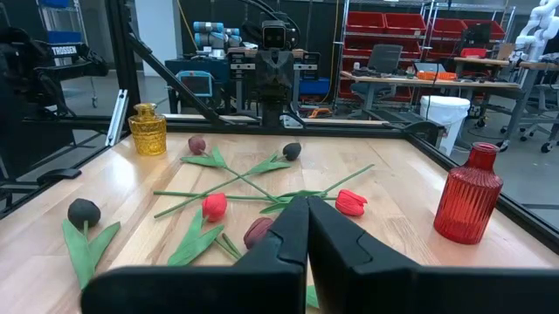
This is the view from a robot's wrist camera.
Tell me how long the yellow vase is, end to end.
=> around 4.2 inches
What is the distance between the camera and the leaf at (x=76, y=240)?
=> Roughly 12.1 inches from the viewpoint.
